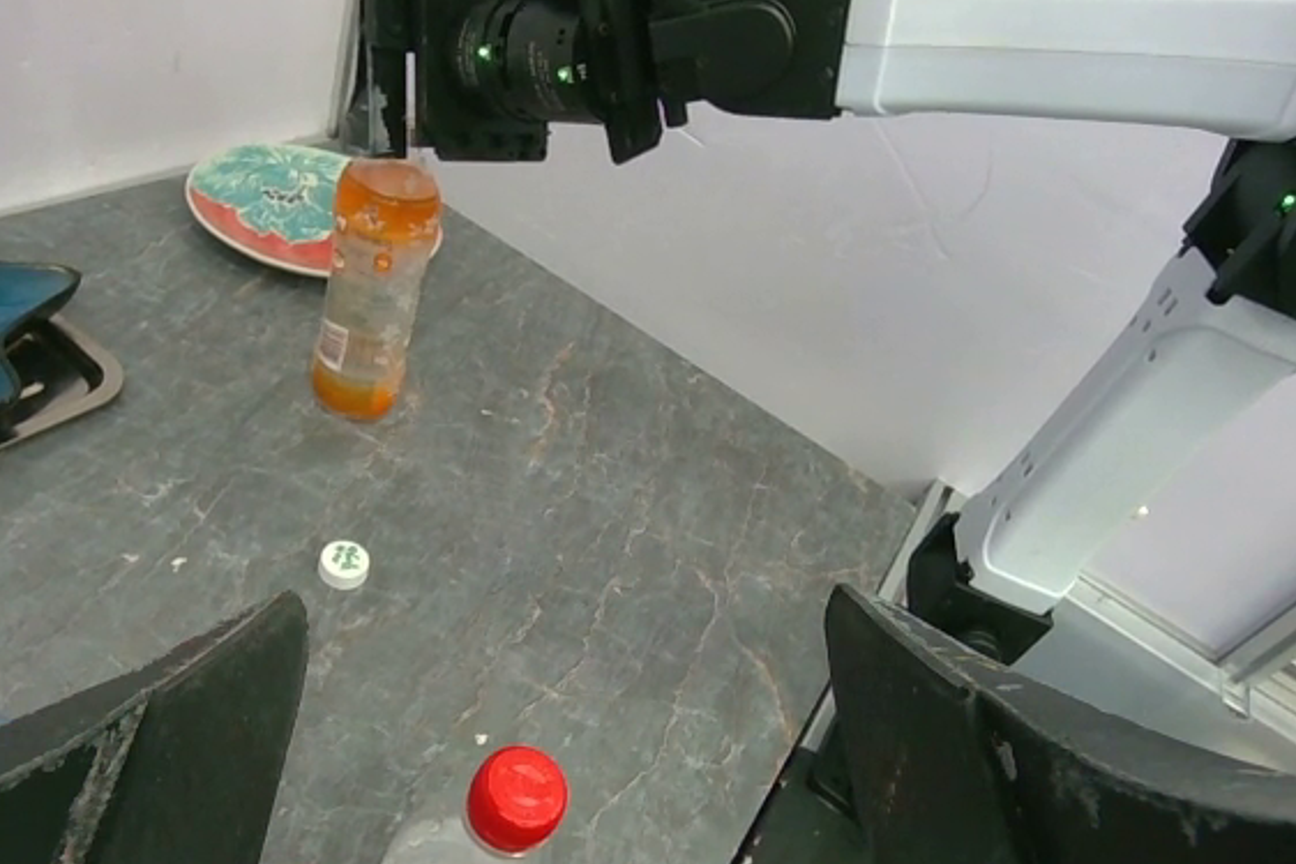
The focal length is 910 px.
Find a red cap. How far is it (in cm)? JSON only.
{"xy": [520, 791], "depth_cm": 29.4}
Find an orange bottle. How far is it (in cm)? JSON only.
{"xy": [386, 208], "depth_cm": 53.8}
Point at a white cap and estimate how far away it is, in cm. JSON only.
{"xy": [344, 561], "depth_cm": 55.0}
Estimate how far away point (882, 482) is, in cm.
87.4
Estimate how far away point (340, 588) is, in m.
0.545
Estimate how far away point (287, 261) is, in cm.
73.2
